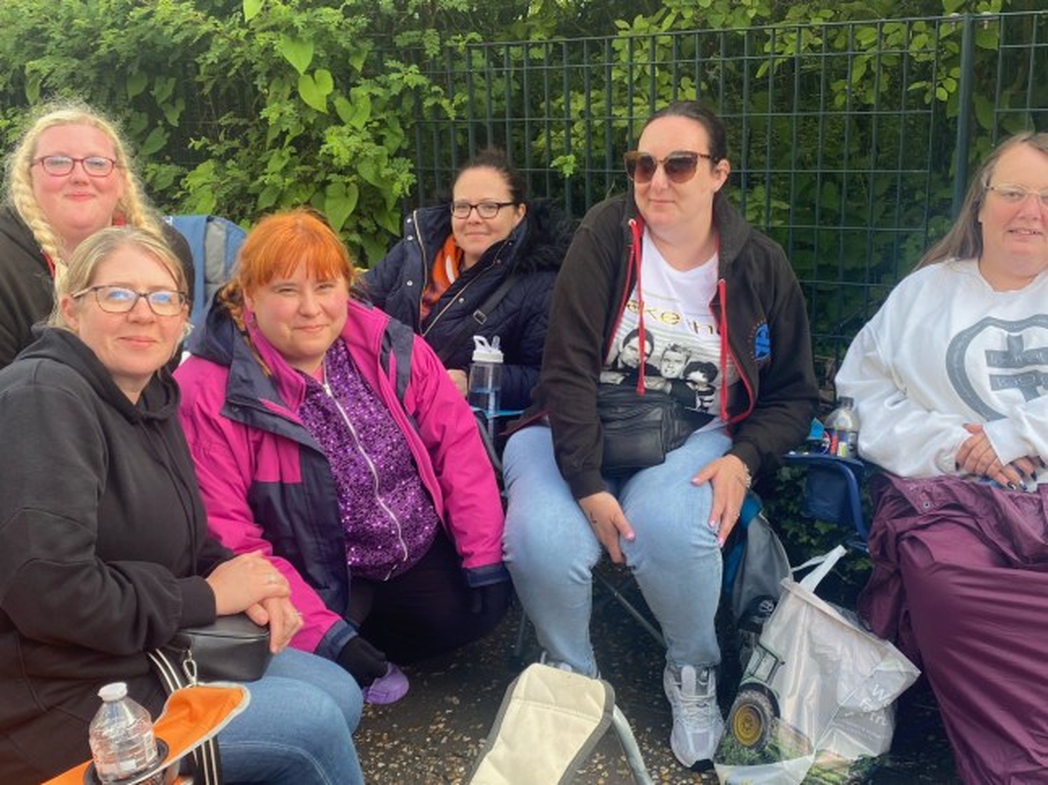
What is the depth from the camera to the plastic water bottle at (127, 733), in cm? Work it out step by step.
Edges: (114, 682), (114, 784)
Actual span across the view ≈ 16.4 cm
Span in pixels = 784 − 682 = 102 px
Focal length ≈ 1030 px
Distance = focal length × actual span / span in pixels = 1030 × 16.4 / 102 = 165.6 cm
